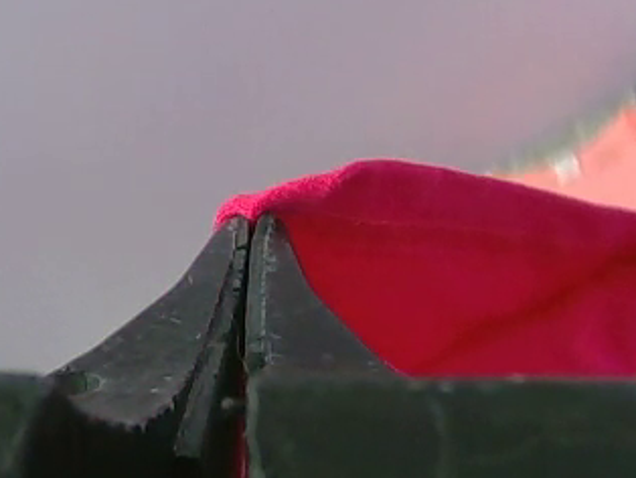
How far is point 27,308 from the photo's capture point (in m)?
0.86

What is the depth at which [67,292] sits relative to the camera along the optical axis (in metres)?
0.86

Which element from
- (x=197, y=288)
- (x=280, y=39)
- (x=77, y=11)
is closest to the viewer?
(x=197, y=288)

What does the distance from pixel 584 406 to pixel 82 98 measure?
27.44 inches

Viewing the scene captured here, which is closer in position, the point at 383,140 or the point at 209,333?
the point at 209,333

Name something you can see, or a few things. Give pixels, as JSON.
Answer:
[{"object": "cloth", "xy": [470, 274]}]

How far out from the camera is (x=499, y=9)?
2.369ft

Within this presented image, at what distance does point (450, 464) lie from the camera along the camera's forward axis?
33 mm

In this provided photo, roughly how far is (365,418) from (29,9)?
0.65 m

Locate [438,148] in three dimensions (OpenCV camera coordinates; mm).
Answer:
(125, -95, 834)

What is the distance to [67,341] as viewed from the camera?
916 mm

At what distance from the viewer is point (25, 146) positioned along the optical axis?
2.316 ft

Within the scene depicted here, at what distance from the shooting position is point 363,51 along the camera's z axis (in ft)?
2.37

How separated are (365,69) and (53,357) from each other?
496 millimetres

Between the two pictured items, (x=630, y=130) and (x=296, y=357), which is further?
(x=630, y=130)

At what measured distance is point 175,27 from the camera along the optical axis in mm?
655

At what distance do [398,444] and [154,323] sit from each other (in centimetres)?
6.6

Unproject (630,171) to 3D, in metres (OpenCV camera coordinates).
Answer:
(0.288, -0.064, 0.744)
